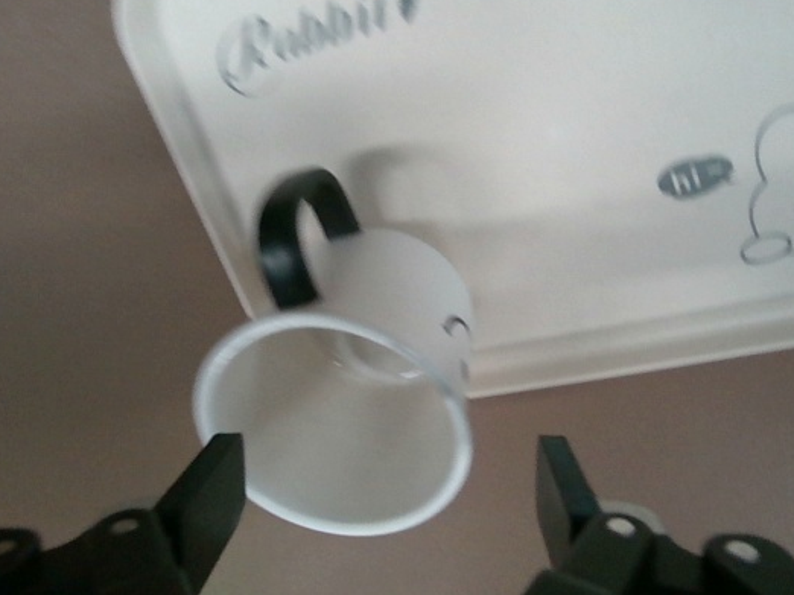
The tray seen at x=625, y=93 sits 15.8 centimetres from the gripper's fingertips.
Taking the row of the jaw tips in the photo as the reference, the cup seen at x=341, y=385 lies above it.
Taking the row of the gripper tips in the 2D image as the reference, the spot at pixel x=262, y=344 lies above it.
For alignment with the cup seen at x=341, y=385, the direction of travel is left.
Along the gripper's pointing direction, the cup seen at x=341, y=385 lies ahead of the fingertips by 9.9 centimetres.
